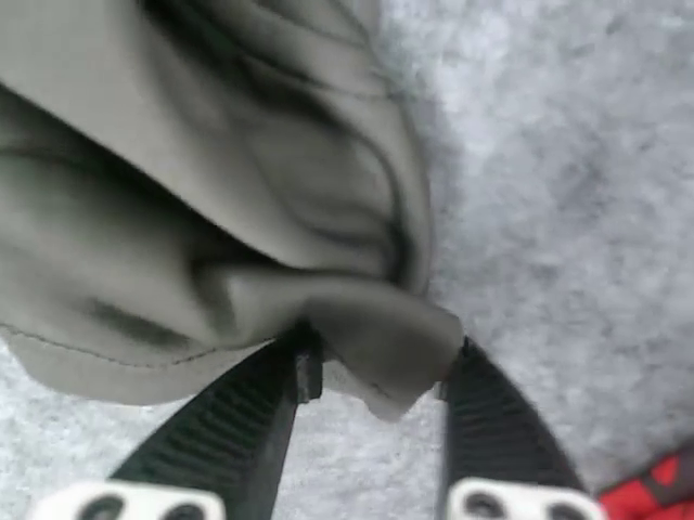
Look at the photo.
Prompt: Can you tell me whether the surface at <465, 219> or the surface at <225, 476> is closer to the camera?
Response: The surface at <225, 476>.

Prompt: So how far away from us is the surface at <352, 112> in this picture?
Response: 91 mm.

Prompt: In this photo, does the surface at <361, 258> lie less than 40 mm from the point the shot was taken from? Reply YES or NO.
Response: NO.

